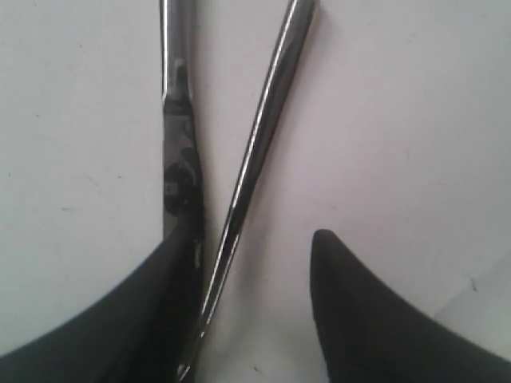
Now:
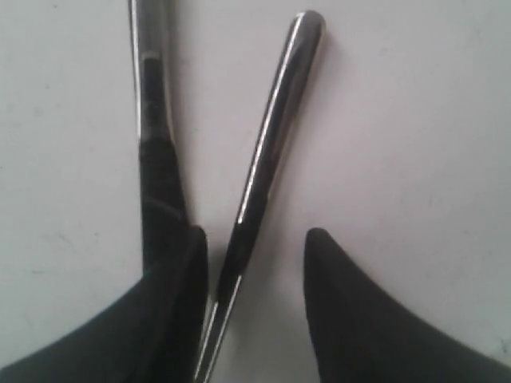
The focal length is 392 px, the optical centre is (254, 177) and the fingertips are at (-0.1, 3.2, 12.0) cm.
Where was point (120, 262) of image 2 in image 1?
[142, 204]
